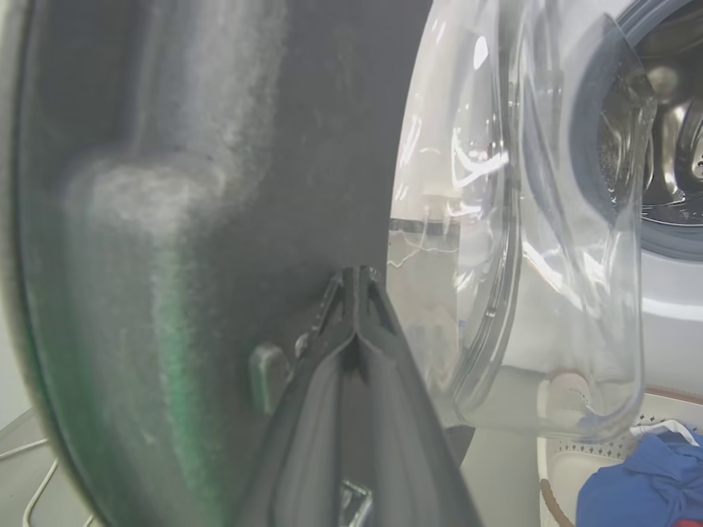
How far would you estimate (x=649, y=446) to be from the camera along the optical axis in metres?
0.448

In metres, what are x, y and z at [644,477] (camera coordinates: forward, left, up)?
(0.432, -0.376, -0.277)

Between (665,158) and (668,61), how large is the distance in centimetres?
11.3

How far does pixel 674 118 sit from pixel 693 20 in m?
0.107

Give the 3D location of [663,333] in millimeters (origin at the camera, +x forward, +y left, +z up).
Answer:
(468, -435, -98)

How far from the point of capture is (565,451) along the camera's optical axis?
536 mm

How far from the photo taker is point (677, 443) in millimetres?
430

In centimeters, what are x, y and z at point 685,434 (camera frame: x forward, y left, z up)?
(43.2, -43.4, -22.5)

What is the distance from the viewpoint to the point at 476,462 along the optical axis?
0.570 metres

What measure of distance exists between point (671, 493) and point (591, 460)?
13.8 cm

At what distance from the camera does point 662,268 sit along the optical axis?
44.5 cm

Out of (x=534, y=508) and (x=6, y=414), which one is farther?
(x=6, y=414)

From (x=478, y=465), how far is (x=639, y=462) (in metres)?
0.223

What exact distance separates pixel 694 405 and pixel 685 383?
6.4 cm

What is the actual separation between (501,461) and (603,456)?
0.152 metres

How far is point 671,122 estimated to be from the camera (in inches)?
15.38

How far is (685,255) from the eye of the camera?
425 mm

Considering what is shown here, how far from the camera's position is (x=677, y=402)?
1.472 feet

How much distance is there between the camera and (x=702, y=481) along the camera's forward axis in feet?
1.235

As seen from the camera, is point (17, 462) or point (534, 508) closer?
point (534, 508)
